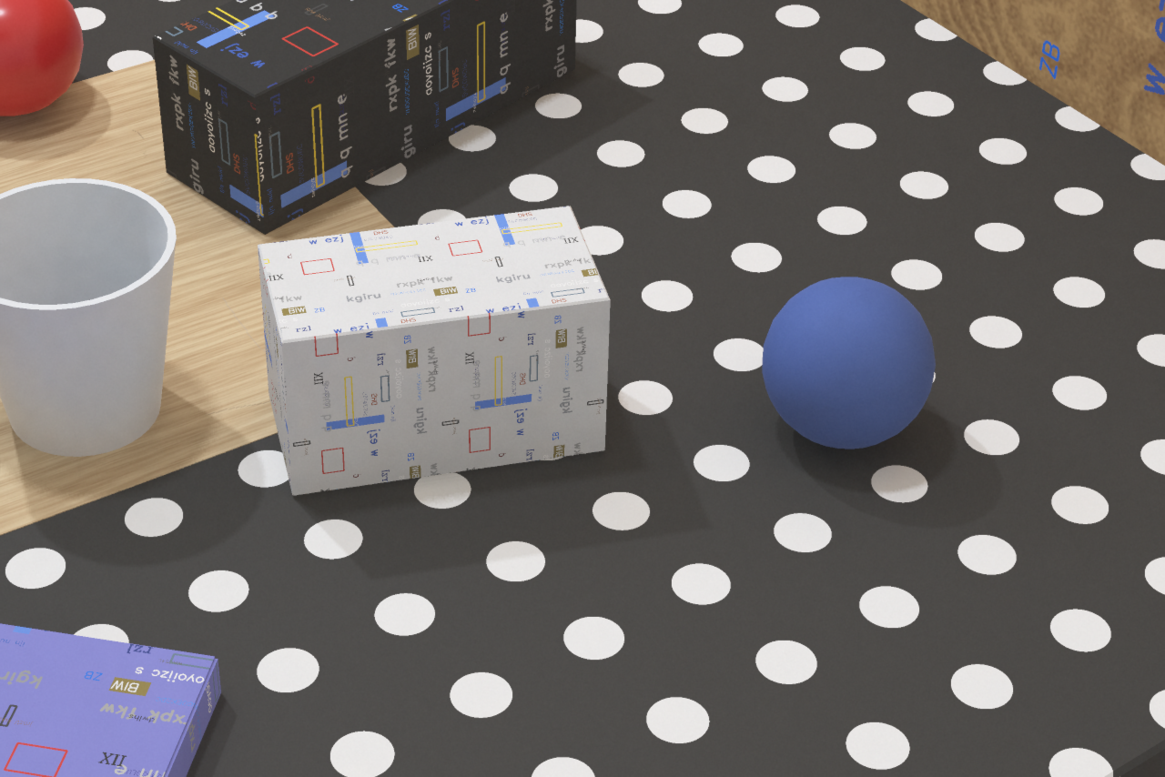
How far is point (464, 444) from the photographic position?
0.94 metres

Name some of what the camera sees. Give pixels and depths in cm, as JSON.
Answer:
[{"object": "box", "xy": [434, 348], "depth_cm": 90.6}, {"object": "cup", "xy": [92, 347], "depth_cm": 90.8}]

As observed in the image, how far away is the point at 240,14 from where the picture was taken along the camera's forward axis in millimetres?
1072

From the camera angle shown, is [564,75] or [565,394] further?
[564,75]

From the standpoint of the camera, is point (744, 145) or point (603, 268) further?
point (744, 145)

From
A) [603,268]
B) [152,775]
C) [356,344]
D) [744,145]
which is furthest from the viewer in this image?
[744,145]

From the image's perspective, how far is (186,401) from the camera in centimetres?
97.7

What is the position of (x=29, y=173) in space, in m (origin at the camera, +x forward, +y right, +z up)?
(1.099, -0.247, 0.096)

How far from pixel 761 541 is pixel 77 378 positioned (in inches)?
10.34

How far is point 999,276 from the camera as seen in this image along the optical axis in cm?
105.5

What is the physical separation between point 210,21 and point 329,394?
0.776ft

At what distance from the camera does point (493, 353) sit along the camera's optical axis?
91.4 cm

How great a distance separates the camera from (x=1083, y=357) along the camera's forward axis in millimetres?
1013

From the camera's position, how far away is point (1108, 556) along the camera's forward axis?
0.92 m

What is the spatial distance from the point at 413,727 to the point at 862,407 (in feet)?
0.69

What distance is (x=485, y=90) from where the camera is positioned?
3.716 feet

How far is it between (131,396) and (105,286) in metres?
0.06

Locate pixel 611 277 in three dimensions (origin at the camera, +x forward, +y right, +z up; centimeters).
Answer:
(104.8, 1.2, 4.7)
